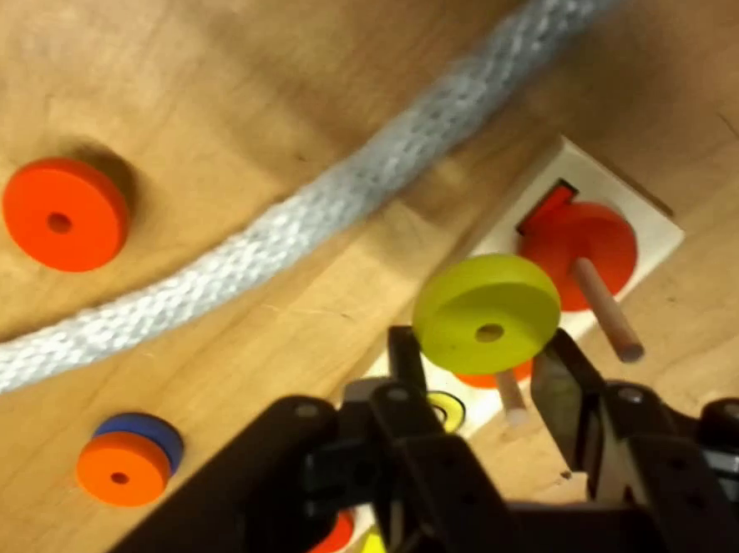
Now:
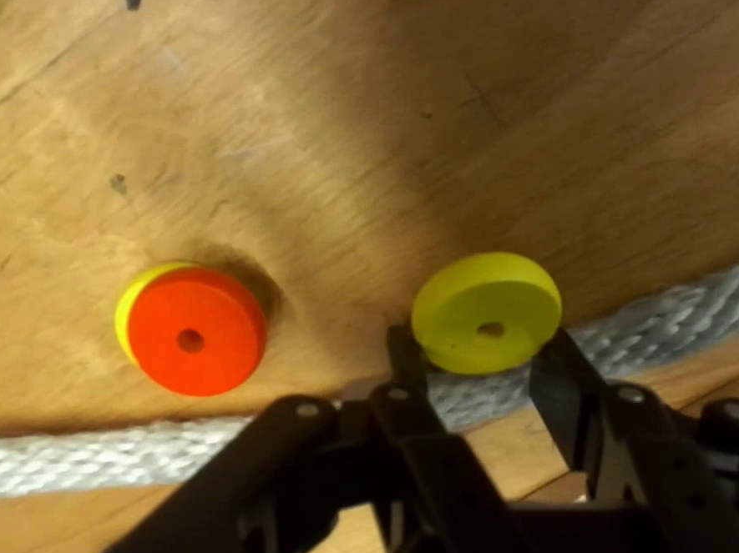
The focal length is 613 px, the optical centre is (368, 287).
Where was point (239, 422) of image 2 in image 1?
[145, 290]
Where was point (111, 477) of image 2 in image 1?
[58, 362]
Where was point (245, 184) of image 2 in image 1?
[59, 74]
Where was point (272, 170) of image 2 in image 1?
[75, 53]
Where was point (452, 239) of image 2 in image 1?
[253, 72]
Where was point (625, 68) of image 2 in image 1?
out of view
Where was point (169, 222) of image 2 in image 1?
[15, 128]
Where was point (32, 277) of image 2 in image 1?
out of view
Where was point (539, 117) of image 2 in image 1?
out of view
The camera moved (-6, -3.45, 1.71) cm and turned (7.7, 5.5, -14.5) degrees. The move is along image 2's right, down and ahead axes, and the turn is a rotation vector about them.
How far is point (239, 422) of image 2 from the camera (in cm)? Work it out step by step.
Match in image 1: (145, 290)
Lens distortion: small
With the camera's turn undone = (145, 290) rotated by (-7.7, -5.5, 14.5) degrees = (71, 307)
Disparity in x = 71 - 239 = -168 px
Pixels from centre = 71 - 368 = -297 px
Depth = (focal length × move right - pixels from centre × move ahead) / disparity = (613 × (-6) - (-297) × 1.71) / (-168) = (-3678 - (-507.87)) / (-168) = -3170.13 / (-168) = 18.9 cm
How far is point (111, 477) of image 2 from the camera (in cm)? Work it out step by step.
Match in image 1: (58, 362)
Lens distortion: small
With the camera's turn undone = (58, 362) rotated by (-7.7, -5.5, 14.5) degrees = (-46, 358)
Disparity in x = -46 - 111 = -157 px
Pixels from centre = -46 - 368 = -414 px
Depth = (focal length × move right - pixels from centre × move ahead) / disparity = (613 × (-6) - (-414) × 1.71) / (-157) = (-3678 - (-707.94)) / (-157) = -2970.06 / (-157) = 18.9 cm
